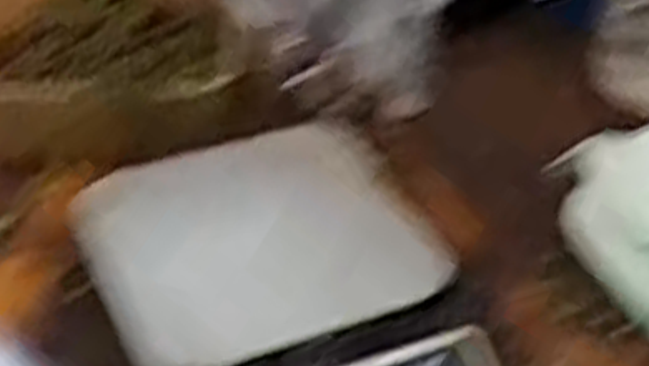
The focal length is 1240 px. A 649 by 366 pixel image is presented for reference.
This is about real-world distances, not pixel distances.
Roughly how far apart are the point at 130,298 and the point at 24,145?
15.7 cm

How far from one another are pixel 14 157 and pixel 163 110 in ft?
0.287

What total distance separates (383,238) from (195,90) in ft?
0.485

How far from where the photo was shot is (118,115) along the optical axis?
65.5 centimetres

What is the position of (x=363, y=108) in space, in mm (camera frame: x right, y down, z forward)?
(24, -44, 744)

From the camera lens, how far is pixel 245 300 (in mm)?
550

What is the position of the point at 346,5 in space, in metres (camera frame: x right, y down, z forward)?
(0.013, -0.101, 0.713)

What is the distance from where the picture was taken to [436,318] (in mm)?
552

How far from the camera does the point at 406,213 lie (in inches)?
23.53

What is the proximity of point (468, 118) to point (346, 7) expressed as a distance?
10.2cm

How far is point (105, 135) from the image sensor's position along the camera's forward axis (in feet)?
2.171

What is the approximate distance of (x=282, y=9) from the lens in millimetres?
714

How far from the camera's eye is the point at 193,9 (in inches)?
31.33

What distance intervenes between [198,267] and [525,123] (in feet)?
0.847

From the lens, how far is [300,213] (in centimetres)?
58.4

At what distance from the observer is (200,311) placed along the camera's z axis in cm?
54.7

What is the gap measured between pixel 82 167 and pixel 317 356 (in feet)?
0.664

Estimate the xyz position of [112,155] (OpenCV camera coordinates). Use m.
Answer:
(-0.111, -0.014, 0.667)
